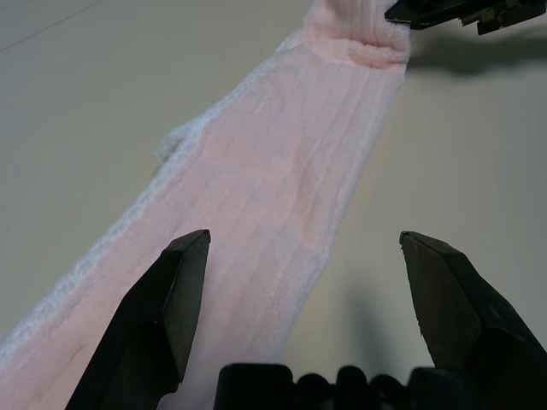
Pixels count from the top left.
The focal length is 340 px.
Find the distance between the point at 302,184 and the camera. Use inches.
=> 7.8 inches.
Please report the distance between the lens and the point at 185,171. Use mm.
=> 196 millimeters.
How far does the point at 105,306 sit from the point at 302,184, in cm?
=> 11.8 centimeters.
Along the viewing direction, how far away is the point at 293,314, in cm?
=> 15.5 centimeters.
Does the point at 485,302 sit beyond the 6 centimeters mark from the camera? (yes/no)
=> Yes.
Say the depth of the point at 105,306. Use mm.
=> 152 millimeters.
